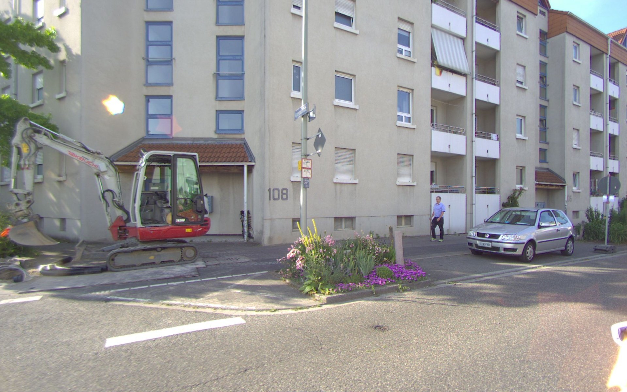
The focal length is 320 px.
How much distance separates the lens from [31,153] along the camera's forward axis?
6.54m

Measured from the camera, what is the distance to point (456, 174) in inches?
638

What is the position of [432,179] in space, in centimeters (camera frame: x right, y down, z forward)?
(601, -92, 1656)

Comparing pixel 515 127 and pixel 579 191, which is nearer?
pixel 515 127

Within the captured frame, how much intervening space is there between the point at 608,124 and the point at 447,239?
22.3 meters

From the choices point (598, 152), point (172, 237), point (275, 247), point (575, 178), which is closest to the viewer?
point (172, 237)

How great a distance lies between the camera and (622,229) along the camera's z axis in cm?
1277

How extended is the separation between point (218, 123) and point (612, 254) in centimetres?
1446

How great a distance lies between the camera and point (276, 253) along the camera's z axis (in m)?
8.94

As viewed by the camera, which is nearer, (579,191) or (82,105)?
(82,105)

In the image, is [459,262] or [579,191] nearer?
[459,262]

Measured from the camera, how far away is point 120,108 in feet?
38.3

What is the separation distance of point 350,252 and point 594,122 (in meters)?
26.1

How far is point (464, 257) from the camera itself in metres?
8.76

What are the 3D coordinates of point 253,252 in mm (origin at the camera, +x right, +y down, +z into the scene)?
(-1748, 1454, 9049)

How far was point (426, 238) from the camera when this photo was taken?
12.6 metres

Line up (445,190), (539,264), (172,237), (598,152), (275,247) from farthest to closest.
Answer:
(598,152) > (445,190) > (275,247) > (539,264) > (172,237)

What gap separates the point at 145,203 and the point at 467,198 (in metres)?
14.2

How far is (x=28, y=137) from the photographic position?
6.44 m

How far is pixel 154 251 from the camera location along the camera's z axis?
742cm

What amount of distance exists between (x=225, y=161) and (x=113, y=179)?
4.31 m

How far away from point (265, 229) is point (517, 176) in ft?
50.7

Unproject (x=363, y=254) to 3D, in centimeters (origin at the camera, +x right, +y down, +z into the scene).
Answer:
(102, 116, 690)
